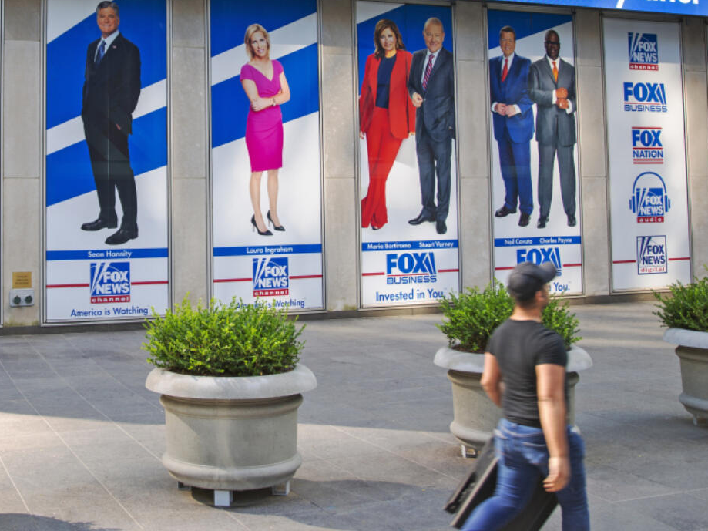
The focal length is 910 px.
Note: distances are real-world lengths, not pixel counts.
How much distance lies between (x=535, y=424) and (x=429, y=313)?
14.0 metres

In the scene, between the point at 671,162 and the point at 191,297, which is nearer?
the point at 191,297

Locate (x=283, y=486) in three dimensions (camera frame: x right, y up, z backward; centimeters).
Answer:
(-48, -152, -620)

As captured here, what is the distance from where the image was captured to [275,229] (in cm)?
1699

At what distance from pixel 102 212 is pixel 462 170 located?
7.15m

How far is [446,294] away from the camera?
18.4 m

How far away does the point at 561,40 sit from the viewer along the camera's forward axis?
19446mm

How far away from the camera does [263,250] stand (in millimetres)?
16901

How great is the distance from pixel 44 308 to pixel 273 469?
10.7 m

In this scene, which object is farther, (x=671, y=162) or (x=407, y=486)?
(x=671, y=162)

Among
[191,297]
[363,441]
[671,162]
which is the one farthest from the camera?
[671,162]

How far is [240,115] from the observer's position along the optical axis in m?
16.8

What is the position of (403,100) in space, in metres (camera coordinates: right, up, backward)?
(0.98, 3.27, -18.00)

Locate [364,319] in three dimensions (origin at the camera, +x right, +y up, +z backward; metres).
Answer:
(0.21, -1.04, -17.51)

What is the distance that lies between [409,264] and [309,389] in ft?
40.6

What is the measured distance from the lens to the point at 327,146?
17.4 m

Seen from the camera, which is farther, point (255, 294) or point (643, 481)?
point (255, 294)

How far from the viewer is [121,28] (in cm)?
1613

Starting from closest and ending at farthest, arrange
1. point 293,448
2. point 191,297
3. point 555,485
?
point 555,485
point 293,448
point 191,297

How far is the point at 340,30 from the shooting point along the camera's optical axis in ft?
57.6

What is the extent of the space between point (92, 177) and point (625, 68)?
38.3 ft

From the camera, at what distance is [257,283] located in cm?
1688

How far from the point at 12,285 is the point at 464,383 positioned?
10728 mm
